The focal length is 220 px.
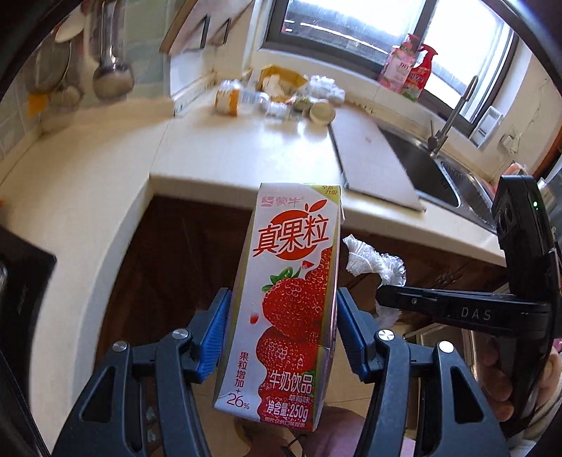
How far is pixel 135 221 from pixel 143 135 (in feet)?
0.616

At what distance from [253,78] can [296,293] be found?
505 millimetres

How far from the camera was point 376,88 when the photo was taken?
56.6 centimetres

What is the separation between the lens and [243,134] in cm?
34.7

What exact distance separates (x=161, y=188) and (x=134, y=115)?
9.78 inches

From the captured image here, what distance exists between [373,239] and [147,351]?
1.107ft

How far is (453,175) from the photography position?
1.923 ft

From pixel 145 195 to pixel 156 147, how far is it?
3.86 inches

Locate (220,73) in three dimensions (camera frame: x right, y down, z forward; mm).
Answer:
(-172, -479, 481)

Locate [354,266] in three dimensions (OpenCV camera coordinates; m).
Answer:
(0.064, 0.025, 0.179)

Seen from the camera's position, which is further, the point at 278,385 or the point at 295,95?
the point at 295,95

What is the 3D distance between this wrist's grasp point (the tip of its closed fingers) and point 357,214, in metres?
0.205

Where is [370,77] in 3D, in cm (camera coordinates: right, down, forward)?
(35.1, -62.1, 61.1)

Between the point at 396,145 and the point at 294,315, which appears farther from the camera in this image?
the point at 396,145

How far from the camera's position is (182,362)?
6.3 centimetres

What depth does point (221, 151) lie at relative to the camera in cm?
30.8

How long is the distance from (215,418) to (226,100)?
40.68 inches

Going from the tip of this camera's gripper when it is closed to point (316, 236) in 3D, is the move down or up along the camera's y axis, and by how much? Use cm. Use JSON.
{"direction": "up", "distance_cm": 3.6}

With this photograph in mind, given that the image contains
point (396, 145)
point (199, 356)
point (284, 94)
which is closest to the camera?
point (199, 356)

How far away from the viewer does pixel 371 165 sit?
0.361 metres

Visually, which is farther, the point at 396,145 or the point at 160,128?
the point at 396,145

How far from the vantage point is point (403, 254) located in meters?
0.370

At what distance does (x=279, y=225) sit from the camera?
116 millimetres

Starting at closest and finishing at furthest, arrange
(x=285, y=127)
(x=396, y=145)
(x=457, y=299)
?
(x=457, y=299) < (x=285, y=127) < (x=396, y=145)

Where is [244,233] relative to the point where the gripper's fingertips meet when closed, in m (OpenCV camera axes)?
(-0.057, -0.042, 0.221)

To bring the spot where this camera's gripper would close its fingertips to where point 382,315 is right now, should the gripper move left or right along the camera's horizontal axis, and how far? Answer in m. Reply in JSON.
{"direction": "right", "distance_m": 0.084}

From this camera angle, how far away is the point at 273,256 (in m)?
0.108
